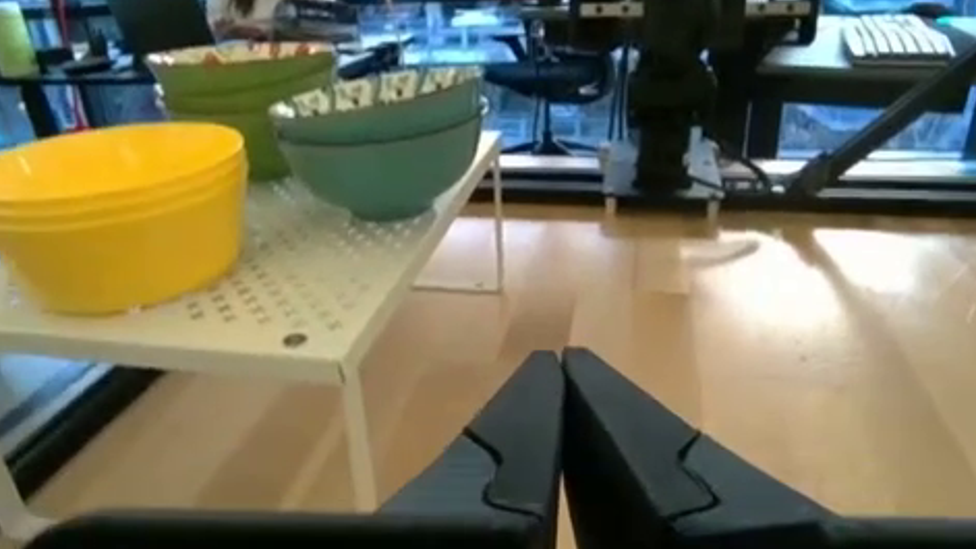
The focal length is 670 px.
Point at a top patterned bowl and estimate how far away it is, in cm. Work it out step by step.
Pixel: (239, 65)
Endpoints: (156, 77), (333, 53)
Span in pixels = sqrt((333 - 156)^2 + (77 - 53)^2) = 179 px
Physical span: about 10.3 cm
Depth = focal length * physical span / span in pixels = 670 * 10.3 / 179 = 38.6 cm
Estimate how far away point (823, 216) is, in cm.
69.2
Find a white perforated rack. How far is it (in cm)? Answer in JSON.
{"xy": [284, 322], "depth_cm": 27.7}
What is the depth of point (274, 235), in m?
0.36
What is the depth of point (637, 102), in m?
0.69
